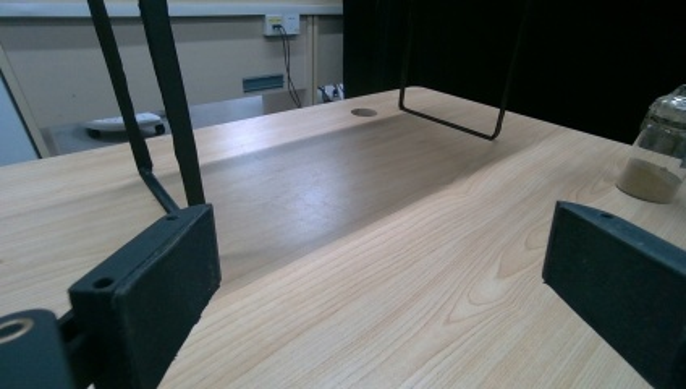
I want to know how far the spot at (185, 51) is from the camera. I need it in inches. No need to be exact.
59 in
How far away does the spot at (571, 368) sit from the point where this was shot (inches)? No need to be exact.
9 in
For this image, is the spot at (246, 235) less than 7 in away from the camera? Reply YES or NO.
NO
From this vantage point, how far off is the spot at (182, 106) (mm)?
252 mm
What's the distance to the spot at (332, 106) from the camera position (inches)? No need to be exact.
30 in
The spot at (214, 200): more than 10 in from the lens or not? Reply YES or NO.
YES
